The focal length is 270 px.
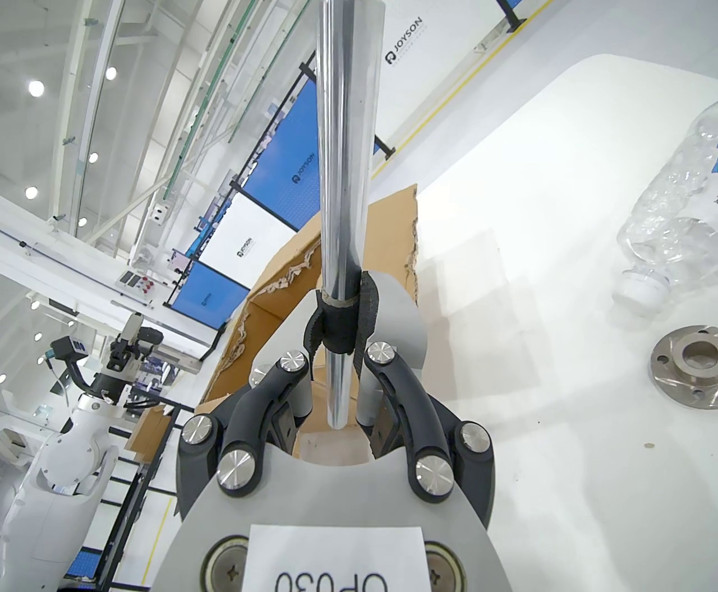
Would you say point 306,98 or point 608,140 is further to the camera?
point 306,98

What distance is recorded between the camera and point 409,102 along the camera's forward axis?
8.147 ft

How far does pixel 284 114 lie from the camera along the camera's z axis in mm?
2649

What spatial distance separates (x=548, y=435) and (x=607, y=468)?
0.043m

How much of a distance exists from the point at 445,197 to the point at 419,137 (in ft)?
7.647

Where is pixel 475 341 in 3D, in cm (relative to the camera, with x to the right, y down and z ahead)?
(15.1, 6.3, 30.1)

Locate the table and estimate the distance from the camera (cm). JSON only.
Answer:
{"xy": [532, 291], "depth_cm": 27.6}

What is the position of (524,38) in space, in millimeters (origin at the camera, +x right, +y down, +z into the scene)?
(1393, -1892, 1826)

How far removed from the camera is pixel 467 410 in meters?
0.267

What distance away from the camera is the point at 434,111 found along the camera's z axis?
2.467m

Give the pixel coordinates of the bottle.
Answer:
(672, 223)

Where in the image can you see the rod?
[342,167]

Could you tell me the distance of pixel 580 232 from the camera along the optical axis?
10.36 inches

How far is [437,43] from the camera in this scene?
2.161 metres

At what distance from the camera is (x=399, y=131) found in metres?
2.664

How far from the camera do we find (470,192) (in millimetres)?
447

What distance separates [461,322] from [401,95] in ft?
9.327

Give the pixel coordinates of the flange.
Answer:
(686, 365)

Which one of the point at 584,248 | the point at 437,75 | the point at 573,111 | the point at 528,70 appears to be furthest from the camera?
the point at 437,75

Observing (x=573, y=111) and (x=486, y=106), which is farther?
(x=486, y=106)

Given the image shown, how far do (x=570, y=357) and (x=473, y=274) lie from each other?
0.519ft
